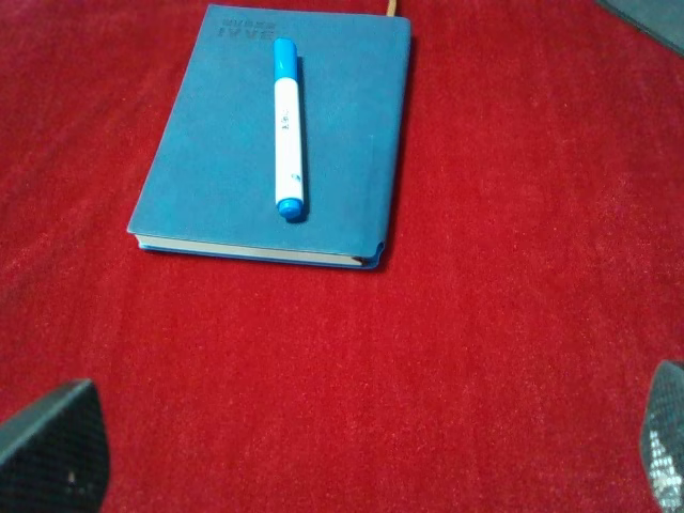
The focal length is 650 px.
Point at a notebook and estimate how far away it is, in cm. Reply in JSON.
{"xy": [342, 159], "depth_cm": 40.7}
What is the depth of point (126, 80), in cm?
47.0
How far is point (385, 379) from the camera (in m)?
0.347
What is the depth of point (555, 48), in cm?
47.5
